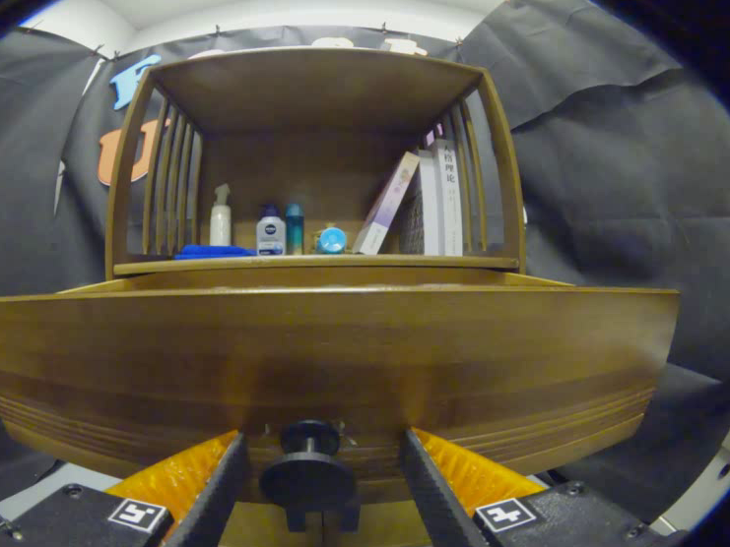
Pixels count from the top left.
Q: How far away from the viewer does the drawer seen at [321, 365] sit?
[A] 0.204 meters [B] 0.331 meters [C] 0.537 meters [D] 0.126 meters
A: D
Q: What distance is there between the white spray bottle seen at [221, 218] and the drawer seen at [321, 365]?
[A] 1.247 meters [B] 0.615 meters
A: B
Q: Say how far the cabinet seen at [316, 149] is from the dark round knob seen at [309, 474].
[A] 0.769 meters [B] 1.346 meters [C] 2.355 meters
A: A
